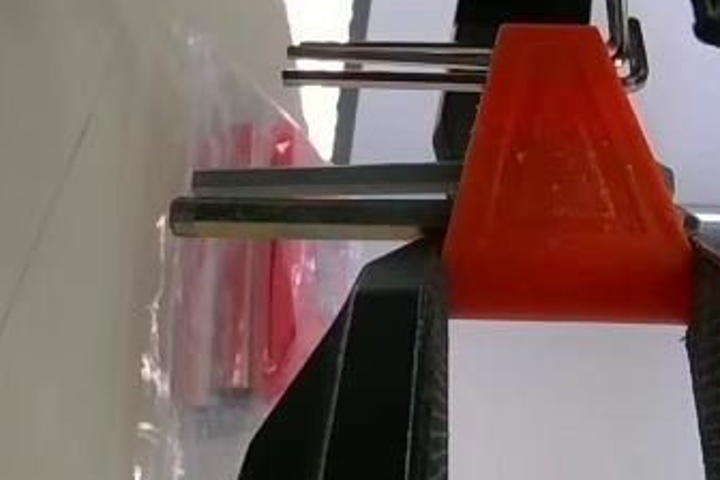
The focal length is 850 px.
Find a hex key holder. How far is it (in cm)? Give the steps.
Position in the image: (566, 176)
Edges: (461, 170), (662, 175)
Size in pixels = √((662 − 461)² + (175 − 170)²) = 201 px
Physical size ≈ 2.4 cm
Distance from the camera = focal length × physical size ÷ size in pixels = 850 × 2.4 ÷ 201 = 10.1 cm
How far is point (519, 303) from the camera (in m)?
0.094
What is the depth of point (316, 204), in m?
0.107
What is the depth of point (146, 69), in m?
0.449
